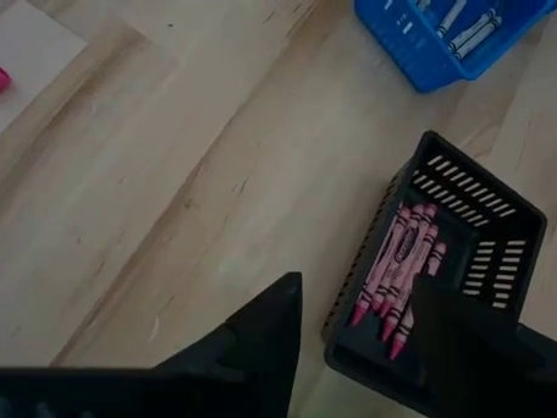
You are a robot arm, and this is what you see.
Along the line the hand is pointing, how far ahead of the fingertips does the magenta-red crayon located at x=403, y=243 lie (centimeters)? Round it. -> 16 centimeters
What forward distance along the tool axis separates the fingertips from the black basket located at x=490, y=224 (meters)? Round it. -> 0.18 meters
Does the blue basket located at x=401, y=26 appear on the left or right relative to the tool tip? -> right
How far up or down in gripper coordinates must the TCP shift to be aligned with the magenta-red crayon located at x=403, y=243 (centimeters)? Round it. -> 5 centimeters down
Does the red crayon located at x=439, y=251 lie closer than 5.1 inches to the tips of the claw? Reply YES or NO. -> NO
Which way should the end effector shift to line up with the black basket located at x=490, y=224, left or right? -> right
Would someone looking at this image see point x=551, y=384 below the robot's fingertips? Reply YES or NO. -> YES
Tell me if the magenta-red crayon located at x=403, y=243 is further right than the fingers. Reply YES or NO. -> YES
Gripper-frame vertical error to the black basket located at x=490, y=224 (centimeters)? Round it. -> 5 centimeters down
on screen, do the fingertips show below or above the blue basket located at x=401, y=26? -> below
